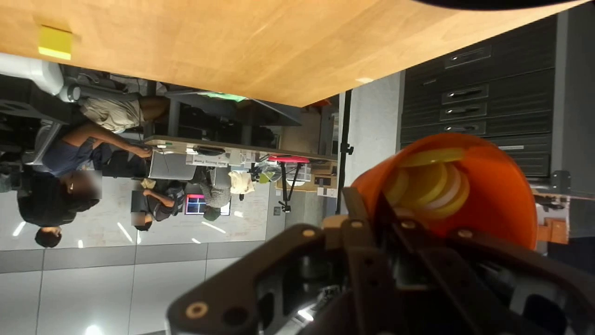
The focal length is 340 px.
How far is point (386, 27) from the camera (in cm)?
37.4
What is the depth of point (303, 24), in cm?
38.1
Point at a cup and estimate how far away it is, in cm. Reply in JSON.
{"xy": [497, 204], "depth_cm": 17.9}
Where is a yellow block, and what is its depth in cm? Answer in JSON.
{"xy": [56, 42], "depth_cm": 44.5}
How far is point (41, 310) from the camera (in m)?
4.16
